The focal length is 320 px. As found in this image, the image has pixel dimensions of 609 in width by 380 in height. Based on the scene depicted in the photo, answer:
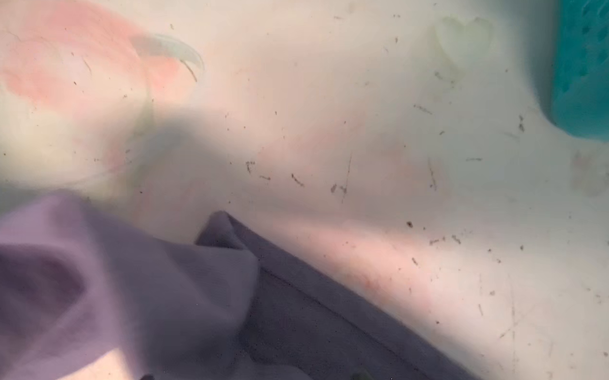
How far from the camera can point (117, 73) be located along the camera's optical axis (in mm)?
204

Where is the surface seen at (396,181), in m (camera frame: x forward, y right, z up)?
(0.208, 0.053, 0.004)

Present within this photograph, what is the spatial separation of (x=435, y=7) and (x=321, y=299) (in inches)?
7.22

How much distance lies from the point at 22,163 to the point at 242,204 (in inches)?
6.02

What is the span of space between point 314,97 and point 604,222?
174mm

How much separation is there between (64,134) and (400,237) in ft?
0.734

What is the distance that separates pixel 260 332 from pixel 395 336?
0.250ft

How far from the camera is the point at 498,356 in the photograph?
198mm

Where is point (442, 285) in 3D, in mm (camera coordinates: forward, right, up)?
(201, 76, -52)

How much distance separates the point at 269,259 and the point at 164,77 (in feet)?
0.430

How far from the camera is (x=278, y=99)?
8.25 inches

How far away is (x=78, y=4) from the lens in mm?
209

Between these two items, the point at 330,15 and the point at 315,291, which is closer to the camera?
the point at 315,291

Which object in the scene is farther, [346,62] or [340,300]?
[346,62]

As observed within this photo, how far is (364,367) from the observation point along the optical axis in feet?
0.617

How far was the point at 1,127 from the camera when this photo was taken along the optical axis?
0.193 m

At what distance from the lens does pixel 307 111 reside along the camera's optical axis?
0.210m

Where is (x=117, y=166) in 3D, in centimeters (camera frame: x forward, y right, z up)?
(19.6, -12.2, 1.4)

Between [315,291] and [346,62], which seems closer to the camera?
[315,291]

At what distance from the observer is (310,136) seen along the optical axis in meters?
0.208

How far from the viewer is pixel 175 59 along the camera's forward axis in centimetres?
20.8
